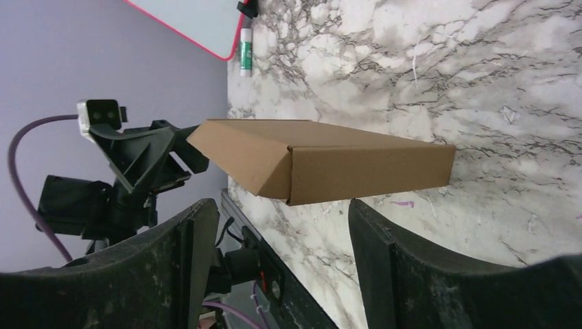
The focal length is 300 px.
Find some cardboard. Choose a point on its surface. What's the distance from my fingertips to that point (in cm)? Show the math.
Where the fingertips would meet: pixel (282, 204), depth ≈ 14.9 cm
Cardboard: pixel (302, 161), depth ≈ 15.2 cm
Forward = object depth − fingertip depth = 15.2 − 14.9 = 0.3 cm
Right of the fingertips ≈ 1.0 cm
Down from the fingertips ≈ -2.1 cm
Total distance = √(forward² + right² + down²) = √(0.3² + 1.0² + (-2.1)²) = 2.3 cm
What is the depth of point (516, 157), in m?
0.18
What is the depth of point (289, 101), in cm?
42.4
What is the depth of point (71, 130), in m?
0.62
